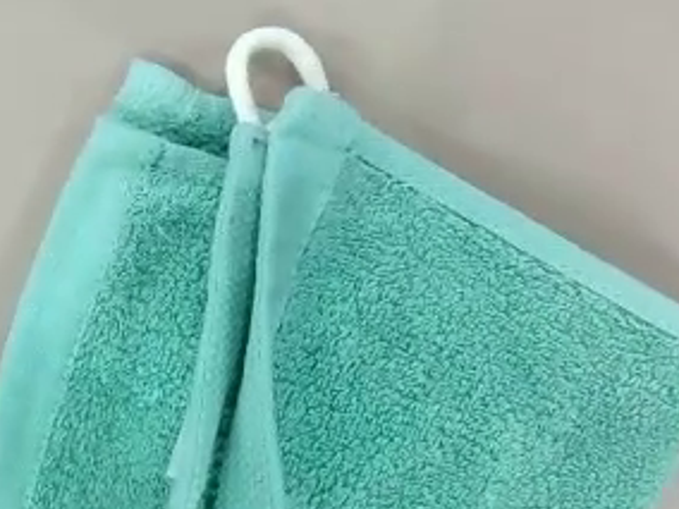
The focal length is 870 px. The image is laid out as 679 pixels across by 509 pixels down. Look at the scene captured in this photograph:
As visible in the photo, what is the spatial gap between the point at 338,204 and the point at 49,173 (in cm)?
7.5

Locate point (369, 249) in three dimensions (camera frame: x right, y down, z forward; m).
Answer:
(0.008, -0.001, 0.225)

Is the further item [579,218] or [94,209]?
[579,218]

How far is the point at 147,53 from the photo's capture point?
0.215 m

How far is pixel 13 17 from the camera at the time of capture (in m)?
0.207

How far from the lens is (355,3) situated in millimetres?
220

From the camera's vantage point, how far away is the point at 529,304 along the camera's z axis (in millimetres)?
230

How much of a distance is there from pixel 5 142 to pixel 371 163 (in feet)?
0.310

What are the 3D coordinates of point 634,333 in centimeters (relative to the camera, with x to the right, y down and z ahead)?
(8.3, 2.0, 23.4)

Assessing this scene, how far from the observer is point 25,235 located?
0.719 ft

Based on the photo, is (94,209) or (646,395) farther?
(646,395)

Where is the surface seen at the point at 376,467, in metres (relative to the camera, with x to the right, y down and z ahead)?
(0.011, 0.058, 0.233)

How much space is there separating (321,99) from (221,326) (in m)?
0.063

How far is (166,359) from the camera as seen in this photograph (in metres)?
0.222

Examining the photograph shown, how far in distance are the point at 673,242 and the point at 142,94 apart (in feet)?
0.507

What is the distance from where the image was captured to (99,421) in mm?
222

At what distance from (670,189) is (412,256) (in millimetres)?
82

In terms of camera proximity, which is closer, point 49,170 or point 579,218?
point 49,170

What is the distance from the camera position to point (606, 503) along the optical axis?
24.2cm

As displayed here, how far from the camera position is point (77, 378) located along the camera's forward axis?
220 mm

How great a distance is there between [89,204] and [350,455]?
9.7cm
